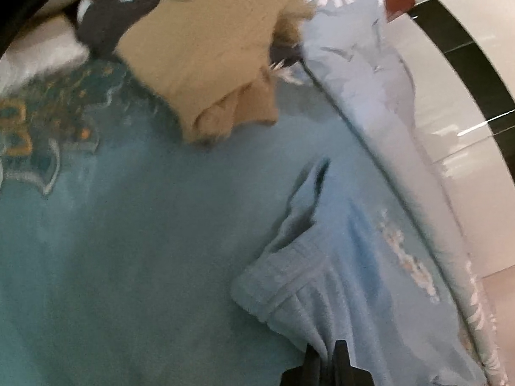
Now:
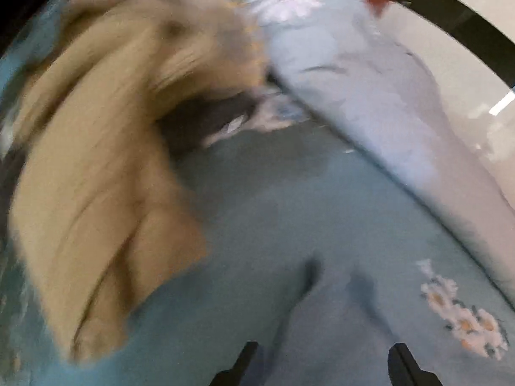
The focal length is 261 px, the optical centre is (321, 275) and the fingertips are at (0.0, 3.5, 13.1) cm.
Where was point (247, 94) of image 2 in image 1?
[291, 49]
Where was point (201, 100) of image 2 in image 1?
[276, 38]
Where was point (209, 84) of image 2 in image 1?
[286, 31]
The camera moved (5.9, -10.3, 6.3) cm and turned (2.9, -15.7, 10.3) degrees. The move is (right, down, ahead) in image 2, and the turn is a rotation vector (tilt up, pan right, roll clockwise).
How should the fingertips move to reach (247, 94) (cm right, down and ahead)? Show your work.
In image 1: (291, 49)
Lens distortion: too large to triangulate
Estimated depth ~ 21.0 cm
Right of the camera ~ -7.6 cm
Down from the camera ~ -18.4 cm
Offset = (right, down, depth) - fingertips = (-7.6, -18.4, 21.0) - (0.0, 3.5, 13.1) = (-7.6, -21.9, 7.9) cm
If I closed now, would that point be between the fingertips? no
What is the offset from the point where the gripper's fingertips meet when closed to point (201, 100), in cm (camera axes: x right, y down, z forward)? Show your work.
In image 1: (276, 38)
Lens distortion: too large to triangulate
Estimated depth ~ 16.5 cm
Right of the camera ~ -10.1 cm
Down from the camera ~ -14.7 cm
Offset = (right, down, depth) - fingertips = (-10.1, -14.7, 16.5) - (0.0, 3.5, 13.1) = (-10.1, -18.2, 3.4) cm
If I closed now, would that point be between the fingertips? no
